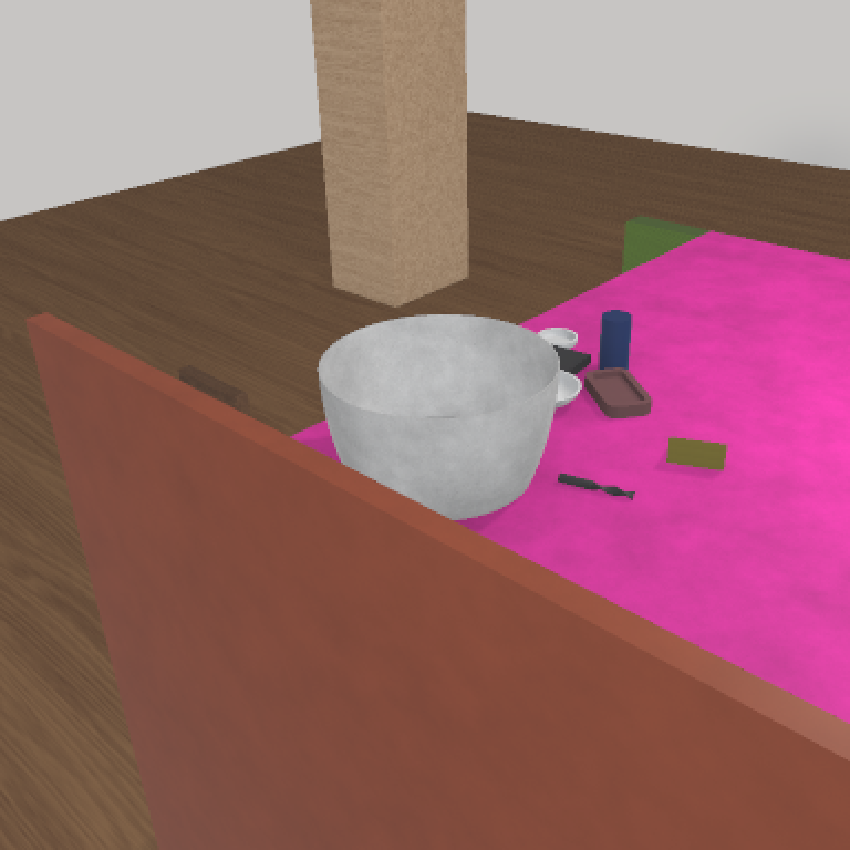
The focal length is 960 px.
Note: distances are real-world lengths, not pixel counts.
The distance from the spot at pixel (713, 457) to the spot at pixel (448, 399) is 0.305 metres.
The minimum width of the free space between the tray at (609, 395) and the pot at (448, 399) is 0.115 metres.
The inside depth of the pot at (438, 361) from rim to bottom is 0.121 metres.
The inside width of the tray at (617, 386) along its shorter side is 0.040 metres.
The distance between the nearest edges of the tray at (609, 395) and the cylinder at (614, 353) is 0.012 metres.
